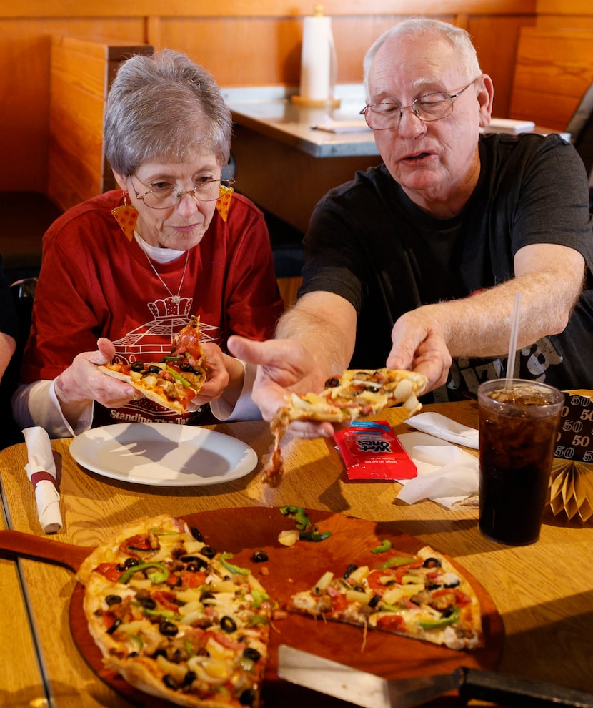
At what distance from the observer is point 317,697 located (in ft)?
3.30

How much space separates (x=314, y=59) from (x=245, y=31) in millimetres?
410

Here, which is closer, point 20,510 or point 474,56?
point 20,510

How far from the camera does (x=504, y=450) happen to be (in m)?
1.26

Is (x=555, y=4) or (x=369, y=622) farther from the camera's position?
(x=555, y=4)

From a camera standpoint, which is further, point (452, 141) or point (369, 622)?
point (452, 141)

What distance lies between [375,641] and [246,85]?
12.8ft

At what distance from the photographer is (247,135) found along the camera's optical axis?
180 inches

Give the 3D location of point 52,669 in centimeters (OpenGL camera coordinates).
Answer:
(-29, -38, -103)

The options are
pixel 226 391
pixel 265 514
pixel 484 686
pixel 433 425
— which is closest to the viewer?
pixel 484 686

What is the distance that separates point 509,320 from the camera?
5.88 feet

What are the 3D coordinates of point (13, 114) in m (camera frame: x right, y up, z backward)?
(-1.38, 1.17, -4.21)

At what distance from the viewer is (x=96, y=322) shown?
6.59ft

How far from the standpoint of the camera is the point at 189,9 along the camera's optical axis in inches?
170

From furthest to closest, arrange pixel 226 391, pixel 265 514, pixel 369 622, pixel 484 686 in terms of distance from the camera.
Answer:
pixel 226 391, pixel 265 514, pixel 369 622, pixel 484 686

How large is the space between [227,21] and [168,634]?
13.0 feet

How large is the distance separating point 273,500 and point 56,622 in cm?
45

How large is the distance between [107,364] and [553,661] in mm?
1014

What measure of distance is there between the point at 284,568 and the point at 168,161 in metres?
0.97

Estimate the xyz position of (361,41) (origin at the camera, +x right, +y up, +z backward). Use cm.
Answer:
(36, 172, -475)

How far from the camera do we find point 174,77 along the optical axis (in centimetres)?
189

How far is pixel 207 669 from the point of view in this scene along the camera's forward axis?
3.31 feet

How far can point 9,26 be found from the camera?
13.3ft
